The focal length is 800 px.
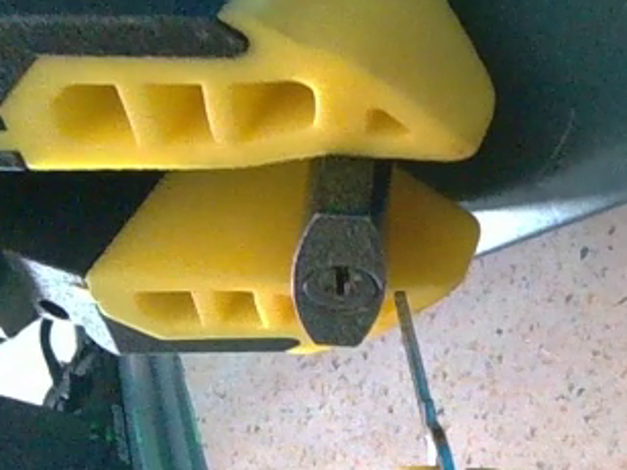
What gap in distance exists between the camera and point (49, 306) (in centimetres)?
15.4

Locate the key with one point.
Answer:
(418, 369)

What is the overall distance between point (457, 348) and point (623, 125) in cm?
18.5

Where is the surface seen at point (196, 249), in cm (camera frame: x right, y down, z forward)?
(-1.9, 0.2, 13.6)

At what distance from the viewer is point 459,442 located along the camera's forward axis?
0.863 ft

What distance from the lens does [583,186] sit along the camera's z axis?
117 mm

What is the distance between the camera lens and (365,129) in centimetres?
10.5

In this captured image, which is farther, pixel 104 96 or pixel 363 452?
pixel 363 452

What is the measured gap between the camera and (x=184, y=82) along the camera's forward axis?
0.102 m

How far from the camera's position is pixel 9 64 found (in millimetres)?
102

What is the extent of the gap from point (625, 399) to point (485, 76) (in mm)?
141

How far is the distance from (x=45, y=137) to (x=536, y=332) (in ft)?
0.608

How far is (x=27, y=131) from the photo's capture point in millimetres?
110

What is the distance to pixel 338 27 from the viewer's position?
100 millimetres

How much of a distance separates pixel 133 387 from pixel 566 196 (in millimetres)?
383

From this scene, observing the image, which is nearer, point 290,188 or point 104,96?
point 104,96

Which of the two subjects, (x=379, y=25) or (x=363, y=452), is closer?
(x=379, y=25)

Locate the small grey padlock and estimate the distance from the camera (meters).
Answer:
(338, 275), 0.118 meters

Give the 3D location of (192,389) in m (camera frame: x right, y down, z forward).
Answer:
(-0.060, 0.079, 0.423)
